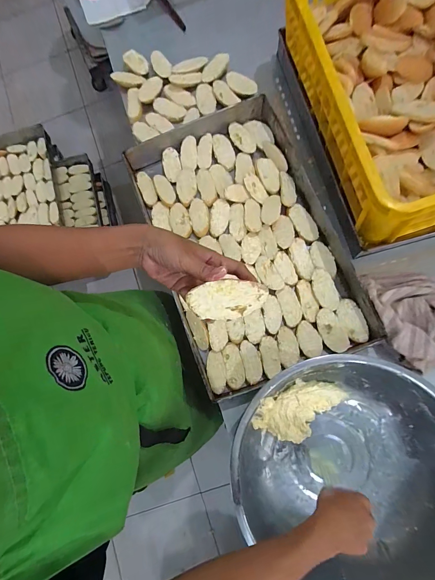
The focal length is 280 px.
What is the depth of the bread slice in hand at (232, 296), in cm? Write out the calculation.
Edges: (191, 310), (263, 286)
Real size ≈ 8.4 cm
Size in the image = √((263 − 191)² + (310 − 286)²) = 76 px
Distance = focal length × real size ÷ size in the image = 280 × 8.4 ÷ 76 = 30.9 cm
